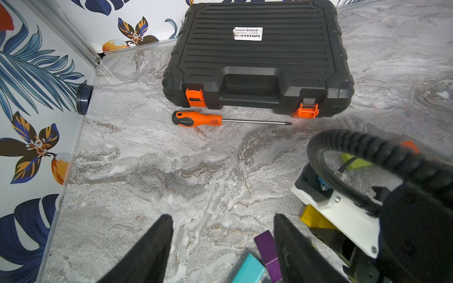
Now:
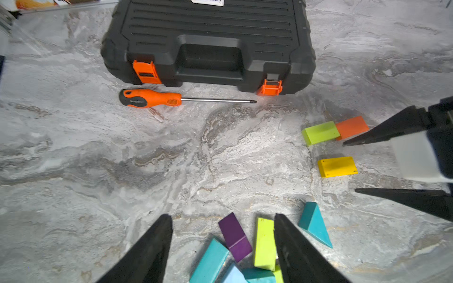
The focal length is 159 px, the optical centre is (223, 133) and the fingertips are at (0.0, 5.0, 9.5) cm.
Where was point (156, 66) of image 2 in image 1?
[204, 93]
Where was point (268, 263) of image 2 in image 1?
out of view
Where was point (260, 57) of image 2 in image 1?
[296, 84]
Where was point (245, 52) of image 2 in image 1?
[282, 80]
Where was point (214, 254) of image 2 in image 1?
[250, 270]
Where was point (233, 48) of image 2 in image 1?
[270, 76]
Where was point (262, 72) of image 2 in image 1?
[299, 96]
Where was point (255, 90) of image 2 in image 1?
[291, 112]
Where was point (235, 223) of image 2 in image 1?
[271, 241]
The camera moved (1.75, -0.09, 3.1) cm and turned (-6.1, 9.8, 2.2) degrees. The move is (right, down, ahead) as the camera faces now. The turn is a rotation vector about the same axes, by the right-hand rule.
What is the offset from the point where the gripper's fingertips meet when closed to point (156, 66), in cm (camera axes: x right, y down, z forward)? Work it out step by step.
In image 1: (204, 93)
Lens distortion: small
Corrected for the turn = (204, 93) rotated by (6.1, -9.8, -2.2) degrees = (172, 74)
Parallax in x = 172 - 156 = 16 px
Pixels from centre = 172 - 223 = -51 px
Depth = (focal length × move right - pixels from centre × move ahead) / parallax = (159 × 1.75 - (-51) × 3.1) / 16 = (278.25 - (-158.1)) / 16 = 436.35 / 16 = 27.3 cm
Right of the camera ≈ -11.3 cm
Down from the camera ≈ -10.8 cm
Offset = (right, down, depth) - fingertips = (-11.3, -10.8, 27.3) - (0.0, 5.0, 9.5) = (-11.3, -15.8, 17.8) cm
Would closing now pinch that exact spot? no
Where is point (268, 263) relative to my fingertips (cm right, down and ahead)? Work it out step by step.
In image 1: out of view, so can't triangulate
Depth ≈ 23.0 cm
Right of the camera ≈ 6.6 cm
Down from the camera ≈ 17.6 cm
Offset = (right, down, depth) - fingertips = (6.6, 17.6, 23.0) - (0.0, 5.0, 9.5) = (6.6, 12.6, 13.5) cm
Would closing now pinch that exact spot? no
